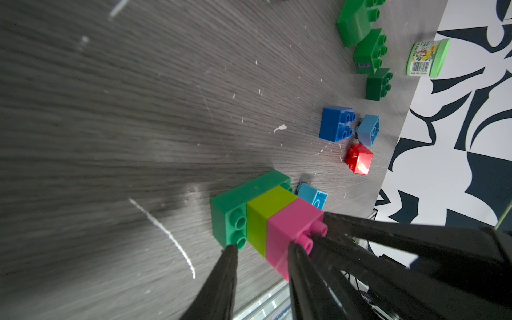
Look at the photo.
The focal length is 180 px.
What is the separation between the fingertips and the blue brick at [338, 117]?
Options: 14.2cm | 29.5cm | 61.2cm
14.2cm
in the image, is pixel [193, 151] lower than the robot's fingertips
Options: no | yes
no
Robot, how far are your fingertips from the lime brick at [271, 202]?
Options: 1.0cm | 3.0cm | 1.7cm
3.0cm
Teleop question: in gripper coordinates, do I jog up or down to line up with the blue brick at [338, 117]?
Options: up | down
up
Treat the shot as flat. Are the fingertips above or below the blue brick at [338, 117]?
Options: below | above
below
